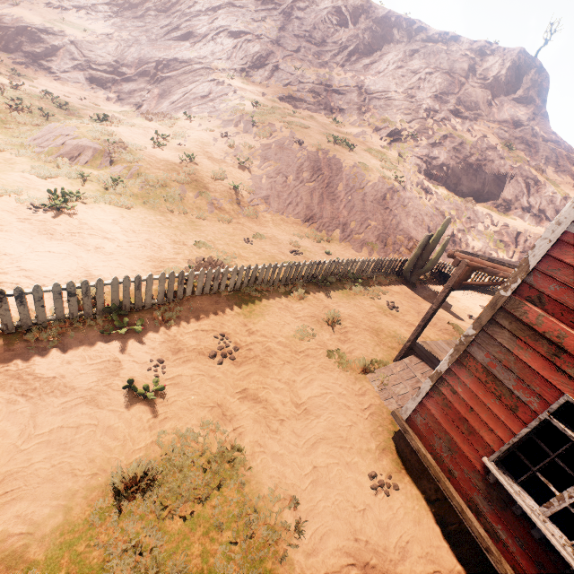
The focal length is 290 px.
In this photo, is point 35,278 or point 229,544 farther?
point 35,278

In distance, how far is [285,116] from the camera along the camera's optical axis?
21688 mm

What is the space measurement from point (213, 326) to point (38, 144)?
13.9m

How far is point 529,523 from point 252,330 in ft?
19.5

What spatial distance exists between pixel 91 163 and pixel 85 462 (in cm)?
1361

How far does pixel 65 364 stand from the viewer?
5293mm

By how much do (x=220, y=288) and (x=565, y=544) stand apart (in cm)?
772

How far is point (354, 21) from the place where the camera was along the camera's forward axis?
122 feet

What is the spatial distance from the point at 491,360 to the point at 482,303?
12749mm

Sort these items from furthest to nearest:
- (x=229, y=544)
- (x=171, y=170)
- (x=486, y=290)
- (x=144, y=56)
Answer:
(x=144, y=56)
(x=486, y=290)
(x=171, y=170)
(x=229, y=544)

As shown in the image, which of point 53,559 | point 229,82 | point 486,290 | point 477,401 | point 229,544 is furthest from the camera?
point 229,82

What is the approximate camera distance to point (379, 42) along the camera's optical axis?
3672 centimetres

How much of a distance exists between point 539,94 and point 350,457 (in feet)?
167

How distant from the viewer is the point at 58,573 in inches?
126

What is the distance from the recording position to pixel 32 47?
26.9m

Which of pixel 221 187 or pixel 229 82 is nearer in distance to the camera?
pixel 221 187

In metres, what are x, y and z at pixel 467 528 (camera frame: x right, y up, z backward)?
(2.80, -3.75, -4.45)

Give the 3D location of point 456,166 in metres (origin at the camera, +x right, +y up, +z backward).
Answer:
(14.41, 10.28, -24.47)

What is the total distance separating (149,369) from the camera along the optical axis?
18.8 ft

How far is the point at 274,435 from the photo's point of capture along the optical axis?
5430mm

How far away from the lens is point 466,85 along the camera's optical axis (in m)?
33.6

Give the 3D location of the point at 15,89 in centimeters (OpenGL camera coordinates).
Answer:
(-1889, 1377, -1998)

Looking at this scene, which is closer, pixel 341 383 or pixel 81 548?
pixel 81 548
